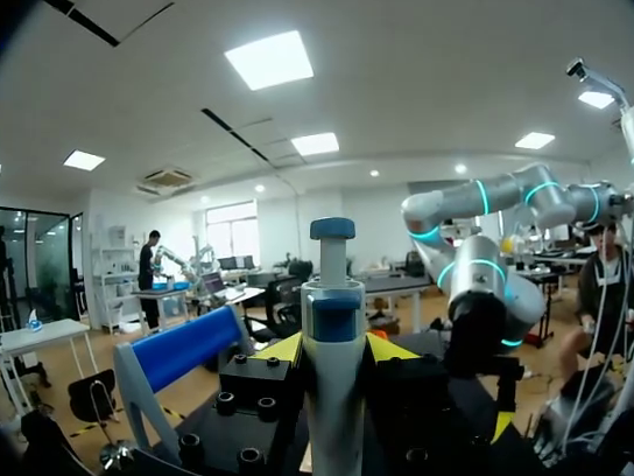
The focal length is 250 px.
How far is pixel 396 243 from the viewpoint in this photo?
17.677 ft

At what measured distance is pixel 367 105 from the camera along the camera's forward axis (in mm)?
2467

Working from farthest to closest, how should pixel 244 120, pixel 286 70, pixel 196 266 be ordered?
1. pixel 196 266
2. pixel 244 120
3. pixel 286 70

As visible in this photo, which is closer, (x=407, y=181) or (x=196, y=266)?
(x=196, y=266)

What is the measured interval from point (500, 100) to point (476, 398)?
312.3 cm

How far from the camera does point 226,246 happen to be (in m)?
6.114

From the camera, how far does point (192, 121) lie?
2.295 m

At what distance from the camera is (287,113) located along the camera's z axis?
2532 millimetres

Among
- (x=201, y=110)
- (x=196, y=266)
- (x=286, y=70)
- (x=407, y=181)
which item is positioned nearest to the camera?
(x=286, y=70)

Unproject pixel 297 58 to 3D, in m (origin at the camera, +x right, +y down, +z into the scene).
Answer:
(-0.176, -1.413, 1.582)

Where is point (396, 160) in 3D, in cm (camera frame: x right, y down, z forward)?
(137.8, -136.4, 402.5)

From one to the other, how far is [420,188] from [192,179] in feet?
16.018

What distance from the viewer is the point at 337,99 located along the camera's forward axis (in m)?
2.330

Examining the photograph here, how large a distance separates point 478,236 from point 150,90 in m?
2.526

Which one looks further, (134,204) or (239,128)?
(134,204)

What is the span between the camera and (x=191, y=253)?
228.89 inches

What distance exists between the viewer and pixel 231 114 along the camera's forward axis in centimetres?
234.8

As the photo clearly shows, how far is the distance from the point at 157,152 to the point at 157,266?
60.58 inches

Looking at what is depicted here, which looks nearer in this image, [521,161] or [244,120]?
[244,120]

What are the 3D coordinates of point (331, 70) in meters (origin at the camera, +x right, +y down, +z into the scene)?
(0.105, -1.493, 1.842)

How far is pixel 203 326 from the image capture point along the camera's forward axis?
0.370 metres

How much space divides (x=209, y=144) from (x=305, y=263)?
6.632 feet

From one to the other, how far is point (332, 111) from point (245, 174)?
2300 millimetres
